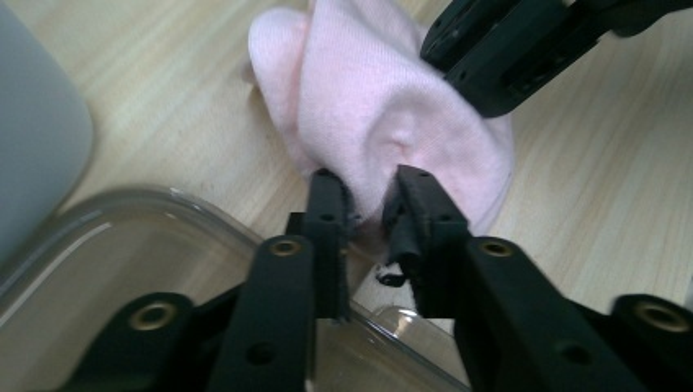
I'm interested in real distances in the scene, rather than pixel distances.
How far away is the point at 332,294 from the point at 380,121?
0.138 ft

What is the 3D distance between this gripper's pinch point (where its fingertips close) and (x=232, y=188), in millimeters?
49

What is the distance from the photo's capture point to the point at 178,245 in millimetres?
110

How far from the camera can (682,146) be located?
0.15 metres

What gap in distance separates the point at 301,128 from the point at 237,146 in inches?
1.78

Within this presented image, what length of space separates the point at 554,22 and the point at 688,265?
121 mm

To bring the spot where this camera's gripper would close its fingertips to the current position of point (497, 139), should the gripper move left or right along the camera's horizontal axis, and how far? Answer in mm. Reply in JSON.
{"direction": "right", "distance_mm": 34}

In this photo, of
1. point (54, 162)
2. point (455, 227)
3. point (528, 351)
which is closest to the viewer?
point (528, 351)

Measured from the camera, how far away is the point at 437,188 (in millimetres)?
85

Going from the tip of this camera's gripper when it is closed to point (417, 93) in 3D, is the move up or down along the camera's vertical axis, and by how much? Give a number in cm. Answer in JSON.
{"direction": "up", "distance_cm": 3.3}

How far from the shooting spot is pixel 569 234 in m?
0.13

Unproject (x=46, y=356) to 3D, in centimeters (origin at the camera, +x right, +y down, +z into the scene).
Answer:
(-8.3, 4.5, 9.8)

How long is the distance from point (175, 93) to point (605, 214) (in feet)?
0.55

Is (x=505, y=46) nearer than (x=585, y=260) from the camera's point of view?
Yes

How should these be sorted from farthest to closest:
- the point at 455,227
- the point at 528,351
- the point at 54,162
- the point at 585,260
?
the point at 585,260, the point at 54,162, the point at 455,227, the point at 528,351

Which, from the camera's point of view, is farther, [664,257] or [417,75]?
[664,257]

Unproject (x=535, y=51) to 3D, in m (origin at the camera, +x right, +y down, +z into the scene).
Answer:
(0.049, -0.038, 0.092)

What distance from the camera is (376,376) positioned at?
0.11m

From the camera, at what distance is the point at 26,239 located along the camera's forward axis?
0.10 meters

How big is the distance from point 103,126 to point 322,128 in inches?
3.24

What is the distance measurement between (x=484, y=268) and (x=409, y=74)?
49 mm

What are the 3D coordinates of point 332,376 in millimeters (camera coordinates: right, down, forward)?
(-4, 55, 108)

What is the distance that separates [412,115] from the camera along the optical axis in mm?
92

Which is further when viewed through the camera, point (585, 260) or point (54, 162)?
point (585, 260)

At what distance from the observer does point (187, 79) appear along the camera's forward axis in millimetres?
126

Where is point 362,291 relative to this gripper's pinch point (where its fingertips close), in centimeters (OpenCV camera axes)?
(-0.4, 2.4, 0.3)

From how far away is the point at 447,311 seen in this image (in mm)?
78
